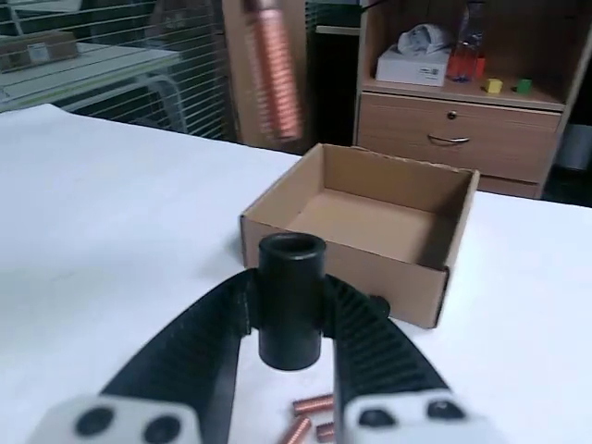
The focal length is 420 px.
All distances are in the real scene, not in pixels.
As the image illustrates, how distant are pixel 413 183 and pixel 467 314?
142 millimetres

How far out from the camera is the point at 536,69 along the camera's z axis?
122.6cm

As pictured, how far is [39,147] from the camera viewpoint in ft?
1.72

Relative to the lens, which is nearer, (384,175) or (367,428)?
(367,428)

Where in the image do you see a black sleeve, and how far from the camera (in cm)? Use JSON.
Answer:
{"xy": [291, 278], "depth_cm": 12.3}

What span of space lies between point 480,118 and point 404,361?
1129 mm

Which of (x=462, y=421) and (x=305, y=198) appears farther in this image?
(x=305, y=198)

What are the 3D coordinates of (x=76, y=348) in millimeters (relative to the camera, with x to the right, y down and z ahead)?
(-144, 79, 263)

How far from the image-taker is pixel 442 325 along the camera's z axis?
28.5 cm

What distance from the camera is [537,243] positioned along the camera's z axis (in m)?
0.37

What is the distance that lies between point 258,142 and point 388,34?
1.704ft

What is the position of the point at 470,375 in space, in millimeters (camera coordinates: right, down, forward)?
(100, 92, 252)

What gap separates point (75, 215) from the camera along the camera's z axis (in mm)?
391

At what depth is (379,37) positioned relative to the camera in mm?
1235

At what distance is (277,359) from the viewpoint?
0.13 meters

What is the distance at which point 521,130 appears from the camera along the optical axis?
106.1cm

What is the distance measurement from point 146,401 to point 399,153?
1233mm

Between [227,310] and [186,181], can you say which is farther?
[186,181]
